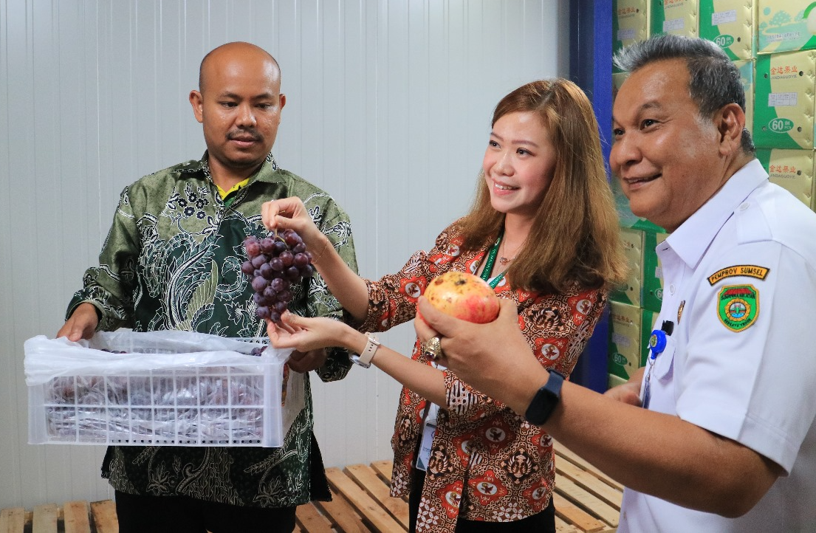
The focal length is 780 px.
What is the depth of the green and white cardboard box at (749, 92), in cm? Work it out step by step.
Edges: (750, 59), (750, 134)
Real size: about 32.8 cm
Apparent size = 134 - 59 = 75 px
Distance from the camera = focal length * real size / apparent size = 780 * 32.8 / 75 = 341.1 cm
